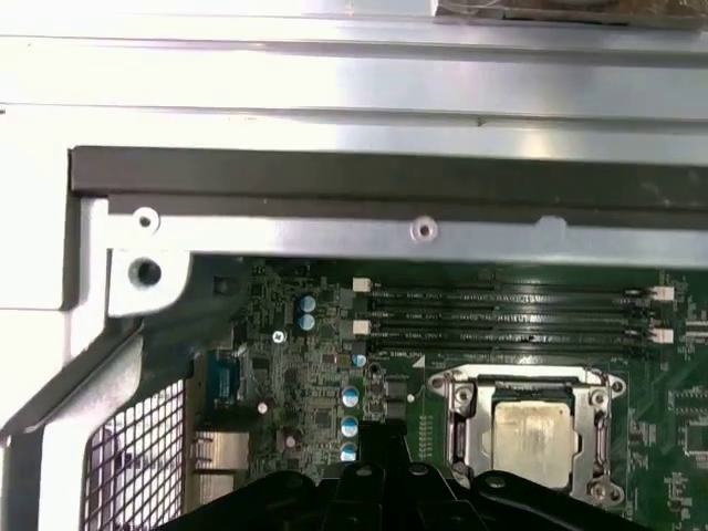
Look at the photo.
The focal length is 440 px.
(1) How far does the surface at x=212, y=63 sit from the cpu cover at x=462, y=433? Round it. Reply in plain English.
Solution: The segment joining the cpu cover at x=462, y=433 and the surface at x=212, y=63 has a length of 10 inches.
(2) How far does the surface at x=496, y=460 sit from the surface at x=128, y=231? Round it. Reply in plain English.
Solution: The segment joining the surface at x=128, y=231 and the surface at x=496, y=460 has a length of 8 inches.
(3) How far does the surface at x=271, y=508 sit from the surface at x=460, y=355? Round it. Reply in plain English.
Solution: The segment joining the surface at x=460, y=355 and the surface at x=271, y=508 has a length of 6 inches.
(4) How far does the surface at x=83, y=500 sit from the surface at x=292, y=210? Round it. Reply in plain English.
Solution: The segment joining the surface at x=292, y=210 and the surface at x=83, y=500 has a length of 3 inches.
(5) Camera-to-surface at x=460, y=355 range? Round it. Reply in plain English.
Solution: The range from the camera to the surface at x=460, y=355 is 9 inches.
